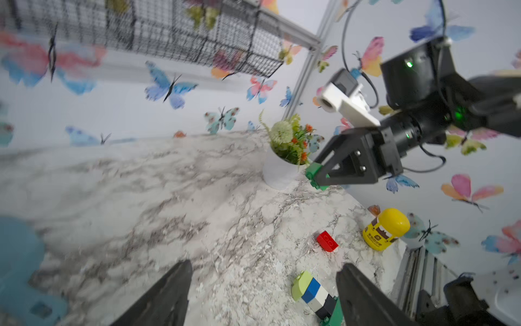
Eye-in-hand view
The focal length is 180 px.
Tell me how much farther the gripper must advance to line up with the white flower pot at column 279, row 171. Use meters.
That'd be 0.412 metres.
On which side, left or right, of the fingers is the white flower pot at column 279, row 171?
Right for the white flower pot at column 279, row 171.
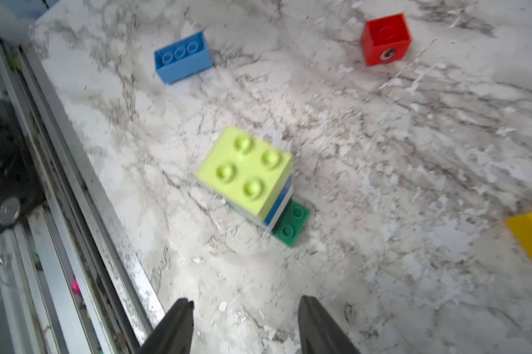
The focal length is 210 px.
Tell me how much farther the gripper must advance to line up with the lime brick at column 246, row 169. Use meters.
That'd be 0.036 metres.
